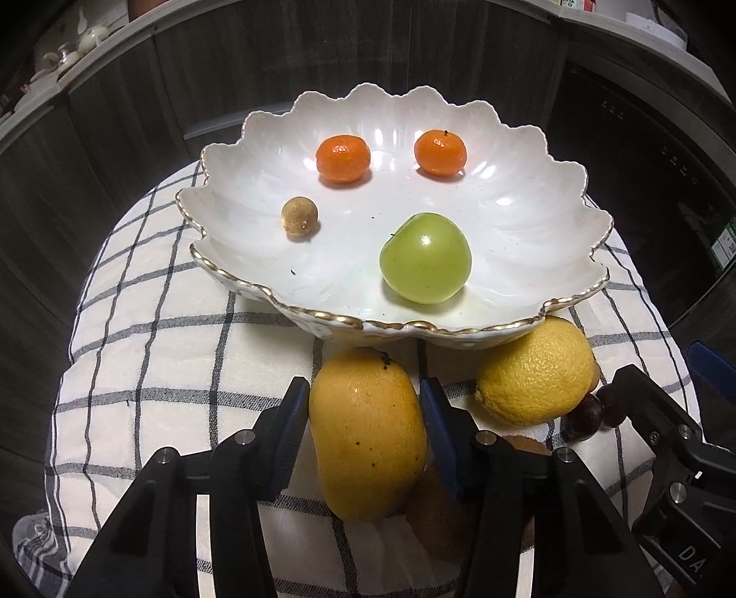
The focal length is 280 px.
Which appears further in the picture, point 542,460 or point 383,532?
point 383,532

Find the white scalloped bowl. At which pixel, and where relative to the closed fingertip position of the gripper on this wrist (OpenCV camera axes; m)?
(529, 216), offset (0.132, -0.111, 0.059)

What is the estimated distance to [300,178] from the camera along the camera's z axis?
22.3 cm

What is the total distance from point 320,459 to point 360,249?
5.18 inches

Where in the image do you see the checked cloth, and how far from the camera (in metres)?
(152, 359), 0.148 metres

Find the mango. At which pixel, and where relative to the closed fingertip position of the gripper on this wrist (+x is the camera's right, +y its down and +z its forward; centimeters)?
(368, 433), offset (0.2, 0.9, -3.4)

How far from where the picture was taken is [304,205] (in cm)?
17.5

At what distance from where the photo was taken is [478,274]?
17.2cm

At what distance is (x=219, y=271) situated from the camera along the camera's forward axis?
10.0 centimetres

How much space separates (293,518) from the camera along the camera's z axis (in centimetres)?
10.7

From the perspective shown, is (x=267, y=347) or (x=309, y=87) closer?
(x=267, y=347)

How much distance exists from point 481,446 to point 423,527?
4.1cm

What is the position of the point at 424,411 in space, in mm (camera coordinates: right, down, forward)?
(23, 38, 103)

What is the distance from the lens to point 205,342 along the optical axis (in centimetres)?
15.7

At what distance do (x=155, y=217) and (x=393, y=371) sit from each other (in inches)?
11.47

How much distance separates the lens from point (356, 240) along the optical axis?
18.9cm

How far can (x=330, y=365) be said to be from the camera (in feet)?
0.377

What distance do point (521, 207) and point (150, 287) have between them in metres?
0.310

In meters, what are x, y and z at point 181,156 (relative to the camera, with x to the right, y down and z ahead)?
(-0.517, -0.441, 0.581)

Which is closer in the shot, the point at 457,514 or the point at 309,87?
the point at 457,514
